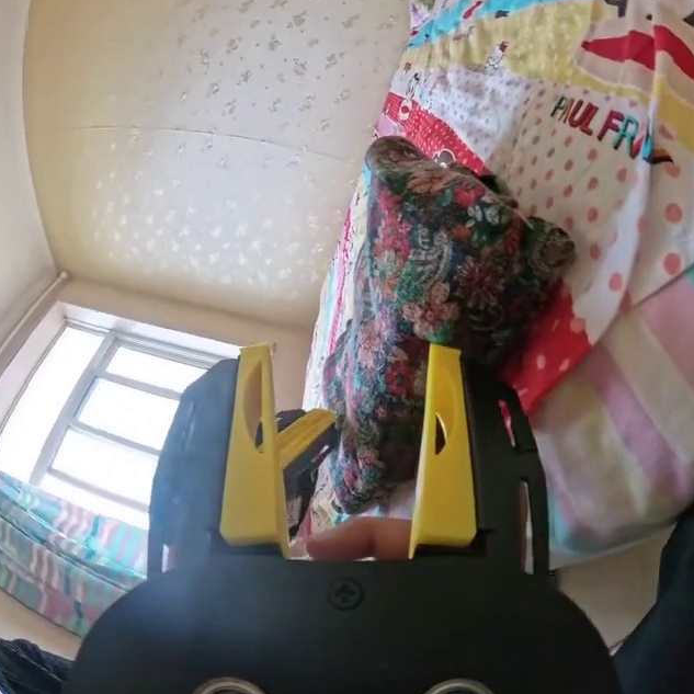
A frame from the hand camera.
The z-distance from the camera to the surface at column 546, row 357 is 15.4 centimetres.
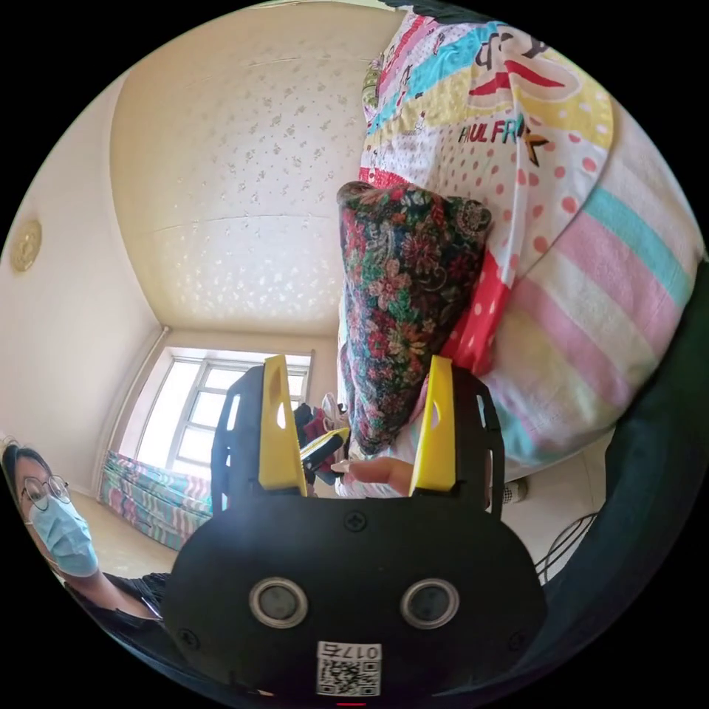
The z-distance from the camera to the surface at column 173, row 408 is 187.3 centimetres.
